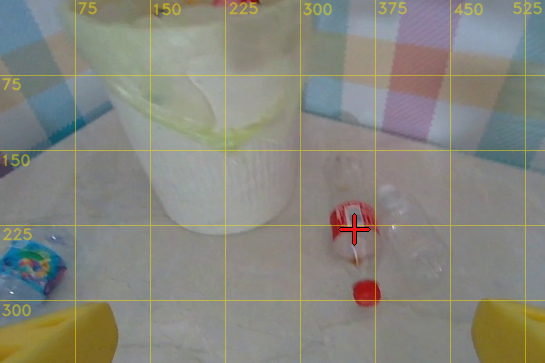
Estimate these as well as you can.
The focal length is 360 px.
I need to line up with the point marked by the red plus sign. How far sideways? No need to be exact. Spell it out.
right: eight centimetres
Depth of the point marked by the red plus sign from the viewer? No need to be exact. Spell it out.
forty-four centimetres
